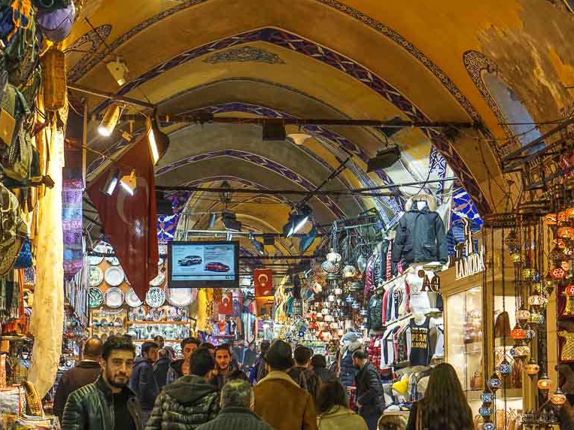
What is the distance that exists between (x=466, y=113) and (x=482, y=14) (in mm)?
2147

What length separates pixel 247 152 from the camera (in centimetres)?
2270

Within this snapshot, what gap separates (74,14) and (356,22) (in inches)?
269

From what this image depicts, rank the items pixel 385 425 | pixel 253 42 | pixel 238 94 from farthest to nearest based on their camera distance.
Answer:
pixel 238 94 > pixel 253 42 > pixel 385 425

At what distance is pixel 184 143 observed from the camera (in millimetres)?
21145

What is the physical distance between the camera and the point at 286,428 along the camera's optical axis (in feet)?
22.4

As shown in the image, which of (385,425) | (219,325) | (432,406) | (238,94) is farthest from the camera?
(219,325)

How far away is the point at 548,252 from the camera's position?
37.7ft

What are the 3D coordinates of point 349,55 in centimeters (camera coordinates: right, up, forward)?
(77, 198, 1370)

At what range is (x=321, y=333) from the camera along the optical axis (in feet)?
73.5

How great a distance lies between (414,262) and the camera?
16.3 metres

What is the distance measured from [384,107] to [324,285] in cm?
761

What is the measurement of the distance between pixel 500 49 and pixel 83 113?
13.9ft

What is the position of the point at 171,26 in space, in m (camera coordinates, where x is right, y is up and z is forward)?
(-1.31, 2.13, 12.57)

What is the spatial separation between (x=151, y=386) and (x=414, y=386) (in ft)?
15.0

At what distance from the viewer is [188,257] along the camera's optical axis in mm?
19594

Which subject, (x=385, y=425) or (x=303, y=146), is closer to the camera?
(x=385, y=425)

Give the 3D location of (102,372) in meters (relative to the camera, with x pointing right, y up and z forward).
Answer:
(-0.96, -0.82, 5.77)

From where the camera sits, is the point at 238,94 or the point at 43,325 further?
the point at 238,94

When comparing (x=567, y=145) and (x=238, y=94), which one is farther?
(x=238, y=94)

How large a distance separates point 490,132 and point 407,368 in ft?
15.7

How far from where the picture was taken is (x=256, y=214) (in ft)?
109

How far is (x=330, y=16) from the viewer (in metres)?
12.8
